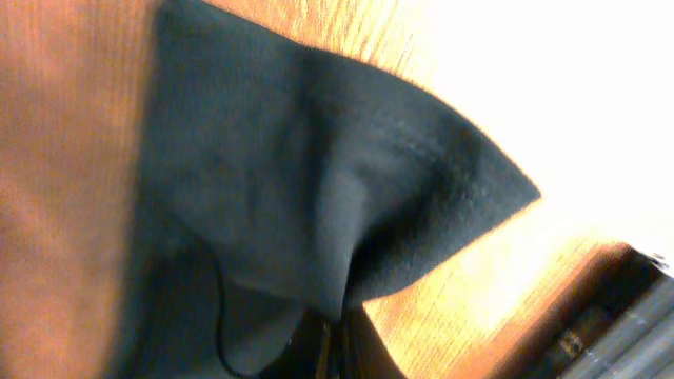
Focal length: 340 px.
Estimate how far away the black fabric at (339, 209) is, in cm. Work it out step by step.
True size ≈ 14.4 cm
Edges: (138, 185), (491, 228)
Apparent size = sqrt((491 - 138)^2 + (228 - 185)^2) = 356 px
Distance from the camera = focal length * true size / apparent size = 340 * 14.4 / 356 = 13.8 cm
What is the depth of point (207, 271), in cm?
15.6
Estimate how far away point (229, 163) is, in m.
0.13
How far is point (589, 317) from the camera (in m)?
0.15
